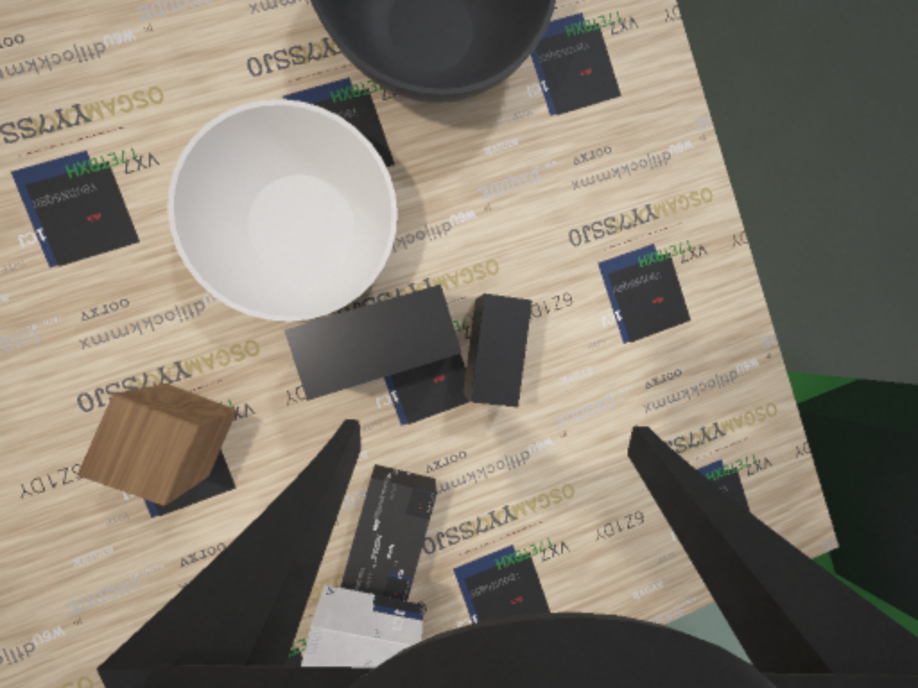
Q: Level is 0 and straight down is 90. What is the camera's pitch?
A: 84°
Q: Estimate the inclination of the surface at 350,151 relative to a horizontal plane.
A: 58°
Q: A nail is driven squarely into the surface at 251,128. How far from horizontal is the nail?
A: 30°
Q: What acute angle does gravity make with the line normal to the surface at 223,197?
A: 47°
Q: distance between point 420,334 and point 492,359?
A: 2.0in
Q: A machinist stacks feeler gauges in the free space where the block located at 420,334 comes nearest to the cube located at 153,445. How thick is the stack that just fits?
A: 2.4in
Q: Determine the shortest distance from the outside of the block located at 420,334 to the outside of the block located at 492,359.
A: 0.5in
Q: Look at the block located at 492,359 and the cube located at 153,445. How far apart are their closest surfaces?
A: 5.7in
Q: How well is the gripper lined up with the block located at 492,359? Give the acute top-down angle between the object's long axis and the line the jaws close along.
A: 84°
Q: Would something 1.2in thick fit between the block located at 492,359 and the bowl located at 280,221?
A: Yes
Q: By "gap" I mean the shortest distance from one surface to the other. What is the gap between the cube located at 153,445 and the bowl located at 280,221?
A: 2.5in
